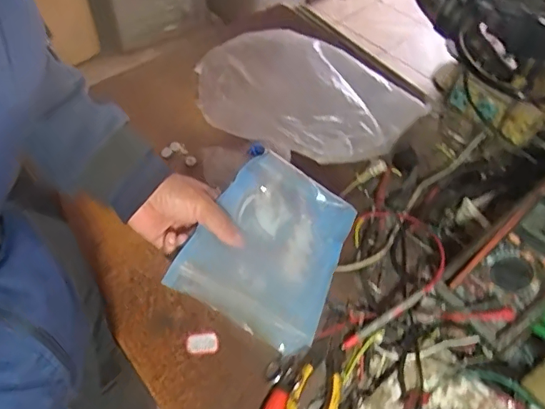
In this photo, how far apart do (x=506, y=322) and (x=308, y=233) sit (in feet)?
0.785

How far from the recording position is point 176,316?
2.104 feet

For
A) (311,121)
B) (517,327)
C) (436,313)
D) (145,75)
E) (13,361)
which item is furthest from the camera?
(145,75)

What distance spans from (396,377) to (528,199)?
271mm

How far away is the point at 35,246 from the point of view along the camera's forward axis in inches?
16.78

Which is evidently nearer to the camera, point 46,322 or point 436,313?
point 46,322

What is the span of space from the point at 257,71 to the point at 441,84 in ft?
5.128

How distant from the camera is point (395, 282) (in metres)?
0.680

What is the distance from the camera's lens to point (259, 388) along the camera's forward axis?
0.598 meters

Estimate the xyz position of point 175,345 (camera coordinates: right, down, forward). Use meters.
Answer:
(-0.118, 0.171, 0.622)

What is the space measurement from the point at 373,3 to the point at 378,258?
2.077 m

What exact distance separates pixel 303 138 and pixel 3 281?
0.451 meters

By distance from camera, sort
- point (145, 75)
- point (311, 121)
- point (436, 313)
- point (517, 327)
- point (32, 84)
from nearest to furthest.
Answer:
point (32, 84) → point (517, 327) → point (436, 313) → point (311, 121) → point (145, 75)

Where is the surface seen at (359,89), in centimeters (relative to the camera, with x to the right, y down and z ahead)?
(13.3, -17.6, 78.0)

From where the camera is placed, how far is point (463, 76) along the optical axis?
70.4 cm

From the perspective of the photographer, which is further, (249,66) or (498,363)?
(249,66)

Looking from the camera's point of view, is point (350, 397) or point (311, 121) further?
point (311, 121)

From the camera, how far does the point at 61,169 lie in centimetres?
48.9

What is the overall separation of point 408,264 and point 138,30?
2.019 meters

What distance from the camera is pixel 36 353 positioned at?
39.9cm

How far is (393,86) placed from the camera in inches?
31.93

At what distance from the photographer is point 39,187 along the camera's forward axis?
48.6 centimetres

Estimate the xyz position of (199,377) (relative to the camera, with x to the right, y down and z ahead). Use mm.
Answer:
(-86, 204, 604)
